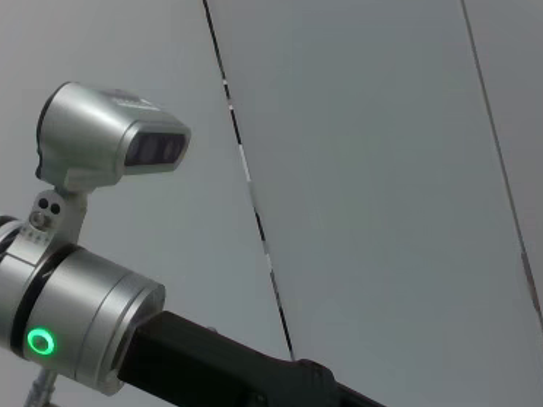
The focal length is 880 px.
the spot at (295,76) depth:
91.4 cm
spatial distance the spot at (386,312) to the spot at (387,44):
26.3 cm
distance between the spot at (336,83) and the spot at (443,91):
15.0 cm
straight-line distance the spot at (32,88) to the spot at (126,257):
20.4 cm
the spot at (386,312) camera distance:
86.4 cm
